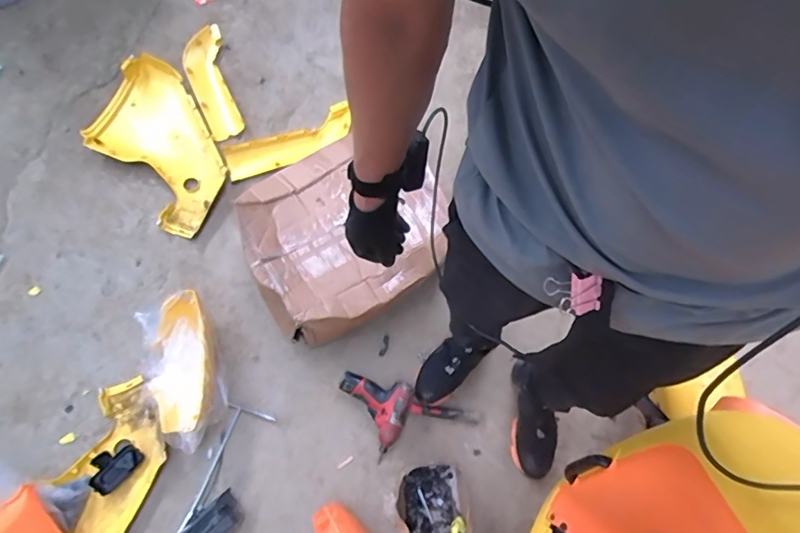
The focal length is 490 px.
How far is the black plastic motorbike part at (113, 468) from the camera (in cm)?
109.1
